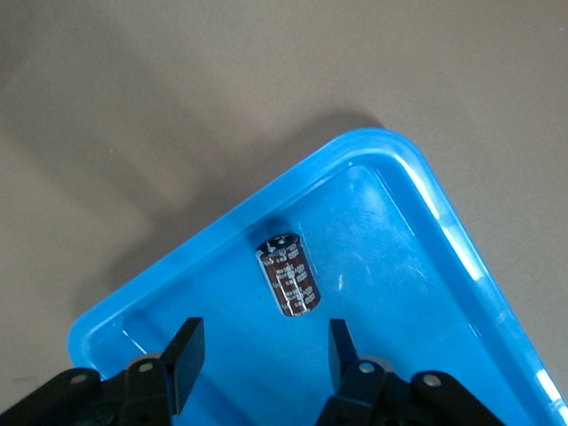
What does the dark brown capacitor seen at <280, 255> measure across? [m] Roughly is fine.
To fit around the dark brown capacitor seen at <280, 255>, the fingers should spread 0.03 meters.

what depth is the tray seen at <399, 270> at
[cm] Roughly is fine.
From the viewpoint of this photo, the tray seen at <399, 270> is 24 centimeters away.

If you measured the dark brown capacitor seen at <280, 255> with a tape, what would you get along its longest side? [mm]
Physically, the dark brown capacitor seen at <280, 255> is about 51 millimeters in length.

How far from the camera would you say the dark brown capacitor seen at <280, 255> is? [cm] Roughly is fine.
The camera sees the dark brown capacitor seen at <280, 255> at a depth of 20 centimeters.

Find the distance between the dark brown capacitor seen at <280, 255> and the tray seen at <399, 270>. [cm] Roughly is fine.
From the dark brown capacitor seen at <280, 255> to the tray seen at <399, 270> it is 9 centimeters.

